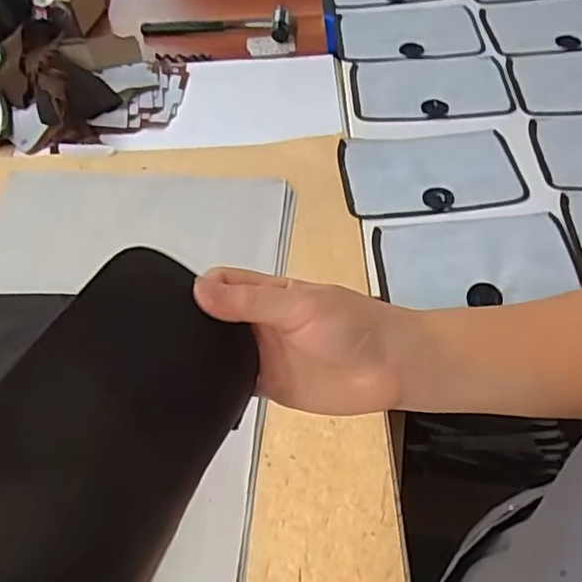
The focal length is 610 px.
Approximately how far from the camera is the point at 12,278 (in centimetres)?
68.9

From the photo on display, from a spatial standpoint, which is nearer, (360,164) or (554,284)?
(554,284)

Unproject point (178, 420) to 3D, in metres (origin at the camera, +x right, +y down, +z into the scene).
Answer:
(-0.053, 0.061, 0.291)

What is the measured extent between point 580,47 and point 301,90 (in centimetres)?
41.6

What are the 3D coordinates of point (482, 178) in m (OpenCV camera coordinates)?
(0.238, -0.140, 0.754)

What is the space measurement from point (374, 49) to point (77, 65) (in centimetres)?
43.3

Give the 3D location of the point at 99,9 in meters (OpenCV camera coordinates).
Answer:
(-0.314, -0.463, 1.042)

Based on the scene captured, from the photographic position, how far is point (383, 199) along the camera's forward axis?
742 mm

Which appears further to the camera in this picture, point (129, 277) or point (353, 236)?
point (353, 236)

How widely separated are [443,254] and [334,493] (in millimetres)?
299

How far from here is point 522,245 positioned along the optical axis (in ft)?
2.24

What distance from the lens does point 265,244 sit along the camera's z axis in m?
0.74

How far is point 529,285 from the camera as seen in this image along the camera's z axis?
65.0 cm

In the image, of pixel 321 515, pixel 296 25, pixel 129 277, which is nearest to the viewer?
pixel 129 277

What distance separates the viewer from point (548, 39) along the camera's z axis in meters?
0.90

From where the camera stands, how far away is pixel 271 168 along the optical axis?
2.567 feet

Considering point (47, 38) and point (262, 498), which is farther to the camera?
point (47, 38)

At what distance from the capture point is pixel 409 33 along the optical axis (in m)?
0.96

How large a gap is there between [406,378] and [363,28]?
815 mm

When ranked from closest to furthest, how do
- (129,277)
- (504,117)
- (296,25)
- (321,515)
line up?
(129,277) → (321,515) → (504,117) → (296,25)

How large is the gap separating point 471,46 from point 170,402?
2.705ft

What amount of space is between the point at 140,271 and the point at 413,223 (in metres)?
0.49

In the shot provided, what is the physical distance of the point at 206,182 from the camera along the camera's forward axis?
2.494 ft
